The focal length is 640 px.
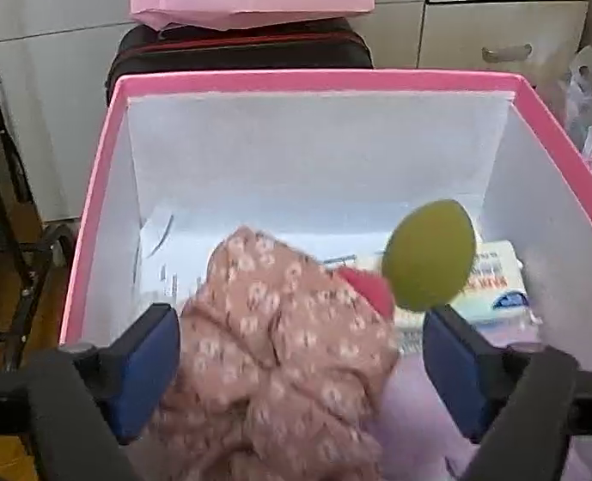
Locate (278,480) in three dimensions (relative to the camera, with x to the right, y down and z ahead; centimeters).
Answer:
(-0.5, 7.3, 18.4)

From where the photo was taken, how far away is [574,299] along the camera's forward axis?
26.3 centimetres

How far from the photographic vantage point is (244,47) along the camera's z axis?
0.799 metres

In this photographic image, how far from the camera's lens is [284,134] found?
31.4cm

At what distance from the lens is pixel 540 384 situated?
0.095 meters

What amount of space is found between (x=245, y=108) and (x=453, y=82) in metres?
0.103

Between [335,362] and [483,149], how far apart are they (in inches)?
7.01

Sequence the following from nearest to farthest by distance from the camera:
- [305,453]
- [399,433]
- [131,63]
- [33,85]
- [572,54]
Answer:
[305,453], [399,433], [131,63], [33,85], [572,54]

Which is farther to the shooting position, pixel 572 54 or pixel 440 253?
pixel 572 54

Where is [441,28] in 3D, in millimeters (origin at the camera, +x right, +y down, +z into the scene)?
(247, -354, 1022)

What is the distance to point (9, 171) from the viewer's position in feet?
3.644

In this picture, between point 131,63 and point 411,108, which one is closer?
point 411,108

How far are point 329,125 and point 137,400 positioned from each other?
0.218 m

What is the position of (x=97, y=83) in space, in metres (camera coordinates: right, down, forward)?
(-0.316, -0.244, 0.961)

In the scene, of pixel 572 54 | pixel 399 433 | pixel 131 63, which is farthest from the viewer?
pixel 572 54

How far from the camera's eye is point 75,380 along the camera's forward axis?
0.098 meters

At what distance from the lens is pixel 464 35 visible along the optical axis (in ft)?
3.409

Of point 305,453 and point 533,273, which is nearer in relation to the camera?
point 305,453

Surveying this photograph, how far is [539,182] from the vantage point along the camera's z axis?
29.2cm

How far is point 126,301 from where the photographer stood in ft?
0.941

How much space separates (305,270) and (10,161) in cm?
102.9

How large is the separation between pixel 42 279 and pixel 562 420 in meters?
1.041

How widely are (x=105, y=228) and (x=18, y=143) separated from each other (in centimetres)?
87.1
